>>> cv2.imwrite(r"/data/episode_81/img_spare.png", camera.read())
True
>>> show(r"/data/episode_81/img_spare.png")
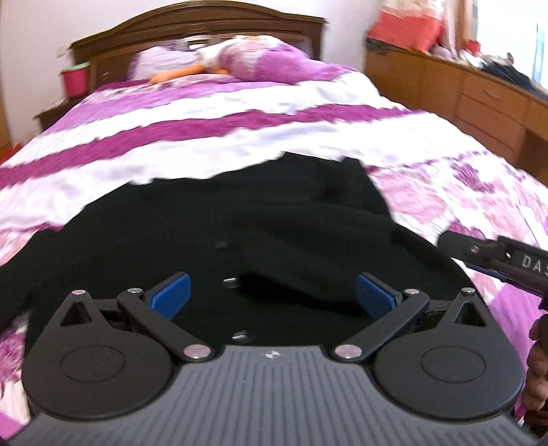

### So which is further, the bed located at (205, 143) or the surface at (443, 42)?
surface at (443, 42)

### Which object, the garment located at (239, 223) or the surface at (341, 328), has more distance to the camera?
garment located at (239, 223)

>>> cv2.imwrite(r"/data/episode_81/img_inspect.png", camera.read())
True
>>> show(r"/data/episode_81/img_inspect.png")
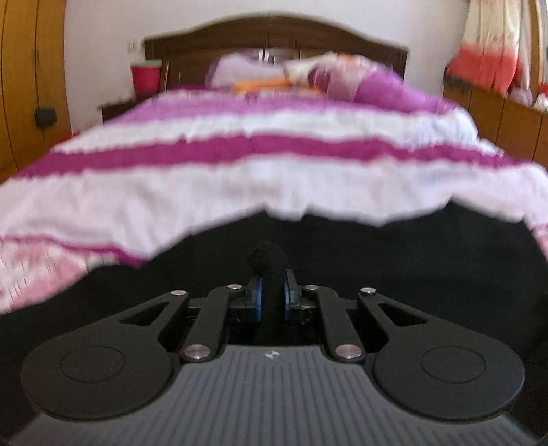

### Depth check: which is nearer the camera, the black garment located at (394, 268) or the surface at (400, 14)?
black garment located at (394, 268)

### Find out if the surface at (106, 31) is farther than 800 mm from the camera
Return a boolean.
True

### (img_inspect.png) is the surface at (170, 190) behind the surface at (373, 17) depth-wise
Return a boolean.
False

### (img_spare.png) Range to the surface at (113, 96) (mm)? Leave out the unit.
1129

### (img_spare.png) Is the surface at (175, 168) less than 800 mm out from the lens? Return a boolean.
True

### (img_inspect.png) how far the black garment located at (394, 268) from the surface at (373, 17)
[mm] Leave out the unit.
2228

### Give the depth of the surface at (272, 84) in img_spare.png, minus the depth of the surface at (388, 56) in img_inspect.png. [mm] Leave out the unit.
-747

